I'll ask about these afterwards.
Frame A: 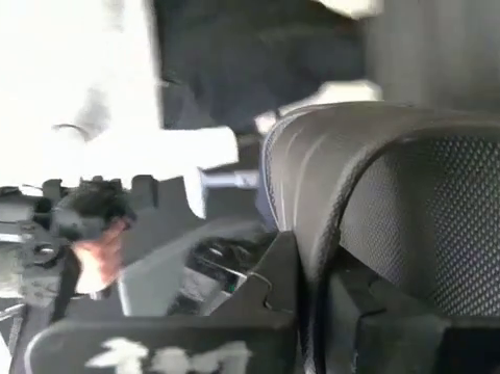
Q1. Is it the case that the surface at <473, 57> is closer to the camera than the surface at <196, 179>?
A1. Yes.

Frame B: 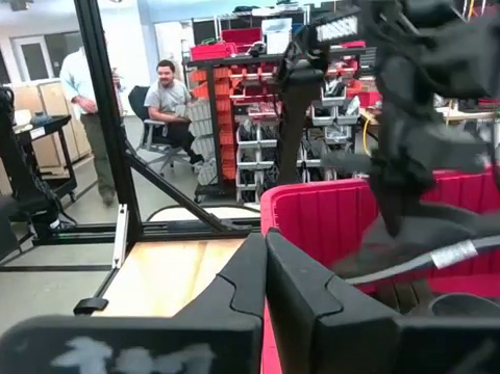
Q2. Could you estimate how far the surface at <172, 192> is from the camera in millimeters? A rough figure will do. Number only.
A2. 788

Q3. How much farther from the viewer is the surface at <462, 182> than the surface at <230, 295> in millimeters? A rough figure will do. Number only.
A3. 481

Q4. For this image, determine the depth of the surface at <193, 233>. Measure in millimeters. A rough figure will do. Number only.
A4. 812

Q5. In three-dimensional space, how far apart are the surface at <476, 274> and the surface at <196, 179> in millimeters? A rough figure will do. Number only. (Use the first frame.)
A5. 1164

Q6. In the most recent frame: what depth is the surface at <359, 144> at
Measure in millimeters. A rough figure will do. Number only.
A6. 2426

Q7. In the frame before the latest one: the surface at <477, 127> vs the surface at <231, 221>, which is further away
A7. surface at <231, 221>

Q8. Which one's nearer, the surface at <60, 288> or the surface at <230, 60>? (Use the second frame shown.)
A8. surface at <60, 288>

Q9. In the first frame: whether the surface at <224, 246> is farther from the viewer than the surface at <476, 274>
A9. Yes.

